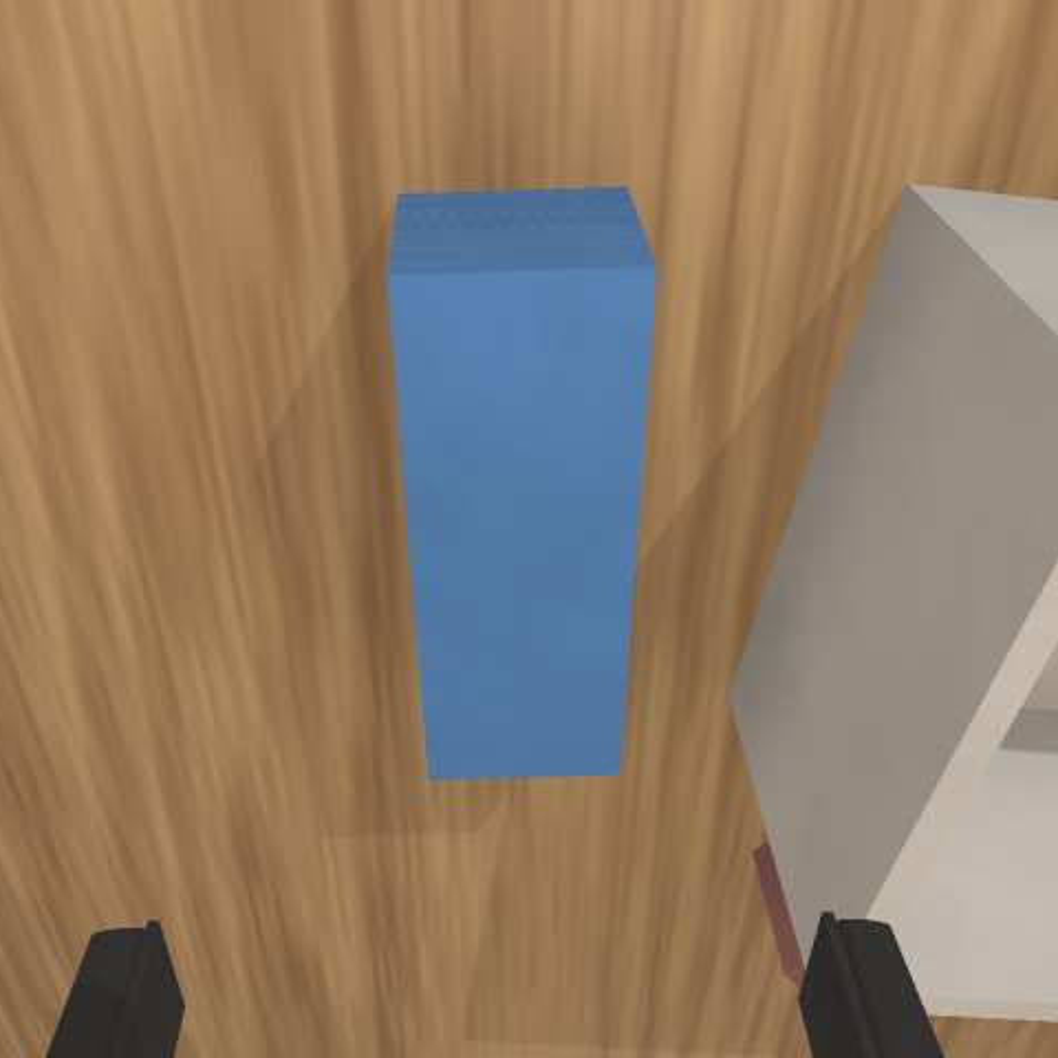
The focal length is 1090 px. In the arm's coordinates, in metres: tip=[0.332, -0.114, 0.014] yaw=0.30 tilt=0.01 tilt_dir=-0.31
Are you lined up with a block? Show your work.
Block: pixel (523, 468)
Spot straight below the gripper: (477, 438)
Offset right in the image ≈ 0.008 m
Offset up in the image ≈ -0.007 m
Image right, in the arm's axes = (cos(yaw), sin(yaw)) = (cos(0.30), sin(0.30)) = (0.955, 0.296)
Image up, in the arm's axes = (-sin(yaw), cos(yaw)) = (-0.296, 0.955)
Move = offset right × image right + offset up × image up = 0.008 × (0.955, 0.296) + (-0.007) × (-0.296, 0.955) = (0.010, -0.004) m
Goal = tip + move = (0.332, -0.114) + (0.010, -0.004) = (0.342, -0.118) m
Distance to move = √(0.010² + (-0.004)²) = 0.011 m
Lined up (within 0.02 m)? 0.011 < 0.02, so yes
